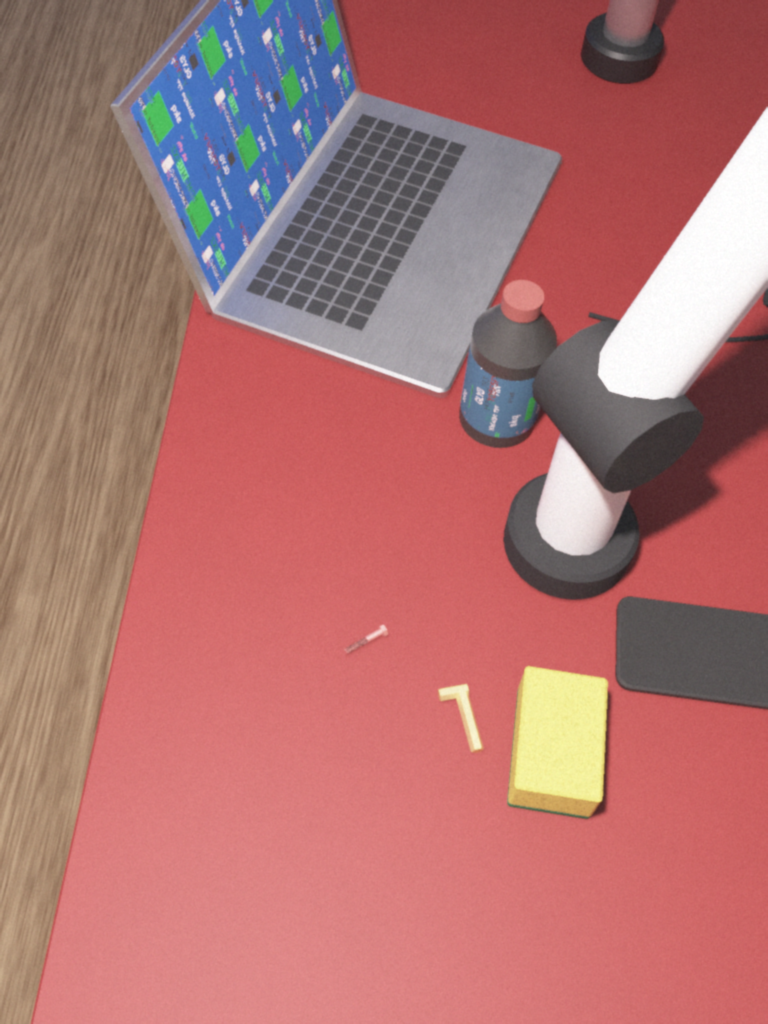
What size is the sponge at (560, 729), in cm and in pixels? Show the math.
Physical size: about 9.3 cm
Opposite edges: (553, 813), (566, 673)
Apparent size = sqrt((566 - 553)^2 + (813 - 673)^2) = 141 px
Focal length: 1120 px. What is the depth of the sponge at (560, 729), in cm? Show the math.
Depth = focal length * physical size / apparent size = 1120 * 9.3 / 141 = 73.9 cm
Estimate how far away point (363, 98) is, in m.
1.135
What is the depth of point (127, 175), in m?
2.164
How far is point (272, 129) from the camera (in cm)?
100.7
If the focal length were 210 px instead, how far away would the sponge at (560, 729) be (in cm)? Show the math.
Depth = focal length * physical size / apparent size = 210 * 9.3 / 141 = 13.9 cm
